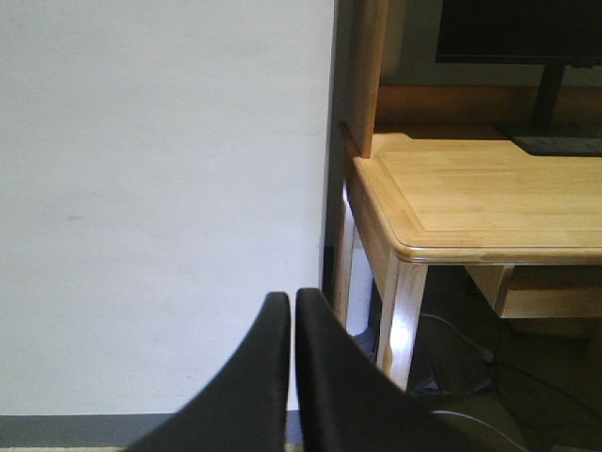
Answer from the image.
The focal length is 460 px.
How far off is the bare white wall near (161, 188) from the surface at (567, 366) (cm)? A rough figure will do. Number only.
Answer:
128
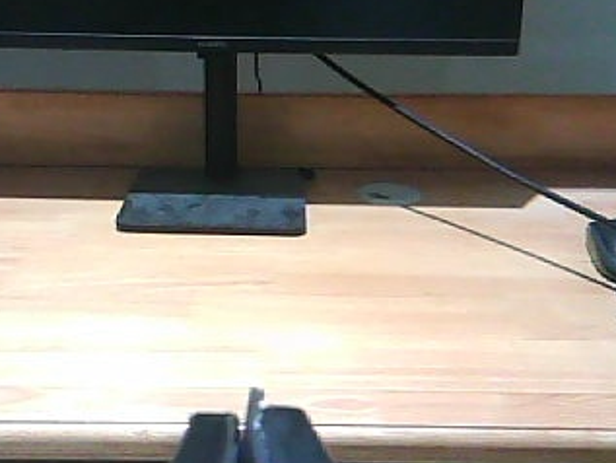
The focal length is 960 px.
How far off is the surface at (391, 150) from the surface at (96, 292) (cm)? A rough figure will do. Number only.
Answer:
43
